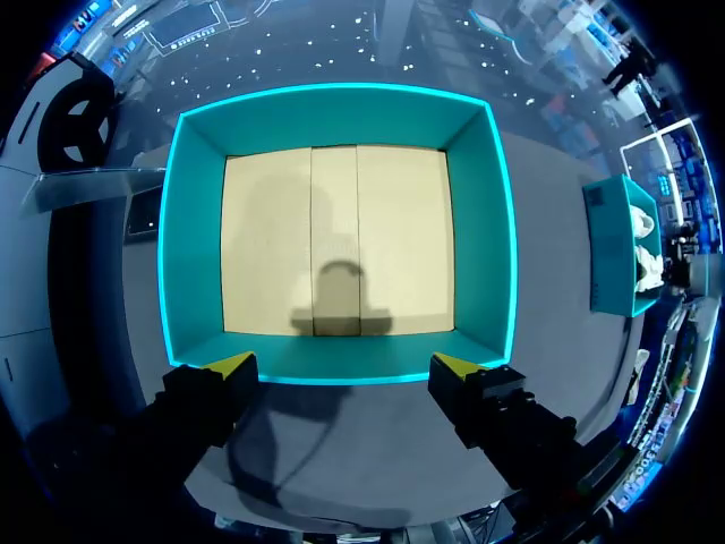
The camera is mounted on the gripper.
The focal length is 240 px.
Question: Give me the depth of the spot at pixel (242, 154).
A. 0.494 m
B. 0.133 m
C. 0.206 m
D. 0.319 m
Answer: D

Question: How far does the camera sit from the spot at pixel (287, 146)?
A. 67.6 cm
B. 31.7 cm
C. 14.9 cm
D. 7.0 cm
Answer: B

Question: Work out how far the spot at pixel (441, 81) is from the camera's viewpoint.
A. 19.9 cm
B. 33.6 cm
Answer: B

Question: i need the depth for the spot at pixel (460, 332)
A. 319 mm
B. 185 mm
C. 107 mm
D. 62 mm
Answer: A

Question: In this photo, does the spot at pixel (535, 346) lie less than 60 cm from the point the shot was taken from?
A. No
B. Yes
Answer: B

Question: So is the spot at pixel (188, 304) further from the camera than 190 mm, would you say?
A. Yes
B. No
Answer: A

